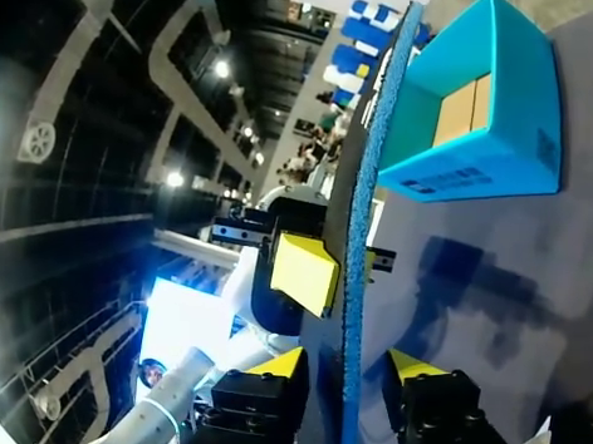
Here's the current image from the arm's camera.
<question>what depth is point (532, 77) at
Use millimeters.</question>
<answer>193 millimeters</answer>
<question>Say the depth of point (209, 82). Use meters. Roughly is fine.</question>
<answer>5.96 meters</answer>
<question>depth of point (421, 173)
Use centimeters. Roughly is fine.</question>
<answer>37 centimeters</answer>
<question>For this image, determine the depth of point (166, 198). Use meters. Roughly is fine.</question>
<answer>6.15 meters</answer>
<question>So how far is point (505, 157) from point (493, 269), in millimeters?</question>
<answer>166 millimeters</answer>
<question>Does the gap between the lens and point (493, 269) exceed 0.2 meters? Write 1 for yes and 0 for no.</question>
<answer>1</answer>
